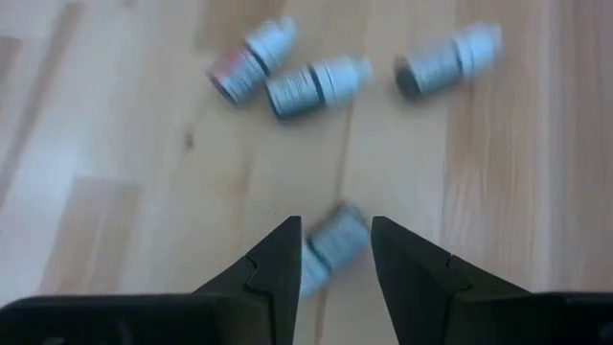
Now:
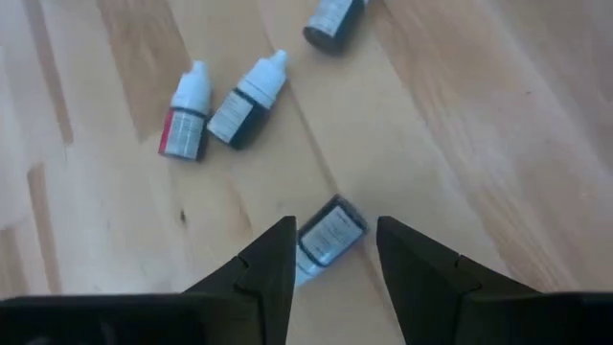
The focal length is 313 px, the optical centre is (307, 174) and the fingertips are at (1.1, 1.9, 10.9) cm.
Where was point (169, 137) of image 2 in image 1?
[227, 70]
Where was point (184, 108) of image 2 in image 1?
[256, 54]
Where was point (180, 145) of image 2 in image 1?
[232, 82]
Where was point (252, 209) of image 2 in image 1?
[256, 175]
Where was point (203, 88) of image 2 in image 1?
[282, 49]
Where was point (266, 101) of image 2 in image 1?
[330, 97]
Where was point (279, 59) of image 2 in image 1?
[361, 71]
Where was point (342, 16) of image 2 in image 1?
[437, 77]
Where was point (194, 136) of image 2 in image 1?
[248, 83]
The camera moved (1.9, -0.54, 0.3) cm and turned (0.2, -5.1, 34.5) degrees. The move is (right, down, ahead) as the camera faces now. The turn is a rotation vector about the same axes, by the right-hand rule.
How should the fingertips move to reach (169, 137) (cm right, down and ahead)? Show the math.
Match in image 1: (227, 70)
Lens distortion: small
Without the rotation = (227, 70) rotated by (-0.2, 5.1, -34.5) degrees = (212, 128)
Shift in x = 212 - 169 = 43 px
Pixels from centre = 212 - 307 = -95 px
Depth = (focal length × move right - pixels from centre × move ahead) / shift = (313 × 1.9 - (-95) × 0.3) / 43 = (594.7 - (-28.5)) / 43 = 623.2 / 43 = 14.5 cm
Right of the camera = (x - centre x) × depth / focal length = (169 - 307) × 14.5 / 313 = -6.4 cm
Down from the camera = (y - centre y) × depth / focal length = (137 - 174) × 14.5 / 313 = -1.7 cm
Offset = (right, down, depth) - fingertips = (-6.4, -1.7, 14.5) - (1.1, 1.9, 10.9) = (-7.5, -3.6, 3.6) cm
Between the fingers? no
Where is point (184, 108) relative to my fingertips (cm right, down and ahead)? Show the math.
Match in image 1: (256, 54)
Lens distortion: small
Without the rotation = (256, 54) rotated by (-0.2, 5.1, -34.5) degrees = (225, 98)
Shift in x = 225 - 184 = 41 px
Pixels from centre = 225 - 307 = -82 px
Depth = (focal length × move right - pixels from centre × move ahead) / shift = (313 × 1.9 - (-82) × 0.3) / 41 = (594.7 - (-24.6)) / 41 = 619.3 / 41 = 15.1 cm
Right of the camera = (x - centre x) × depth / focal length = (184 - 307) × 15.1 / 313 = -5.9 cm
Down from the camera = (y - centre y) × depth / focal length = (108 - 174) × 15.1 / 313 = -3.2 cm
Offset = (right, down, depth) - fingertips = (-5.9, -3.2, 15.1) - (1.1, 1.9, 10.9) = (-7.0, -5.1, 4.2) cm
Between the fingers? no
